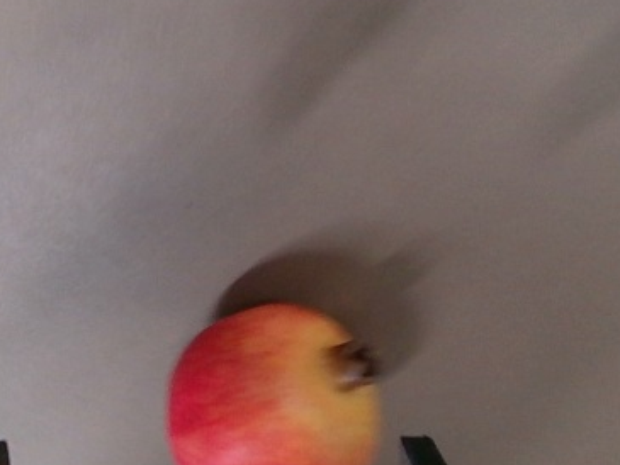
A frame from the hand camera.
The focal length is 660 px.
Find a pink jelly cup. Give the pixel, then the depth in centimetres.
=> Not visible
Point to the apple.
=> (272, 408)
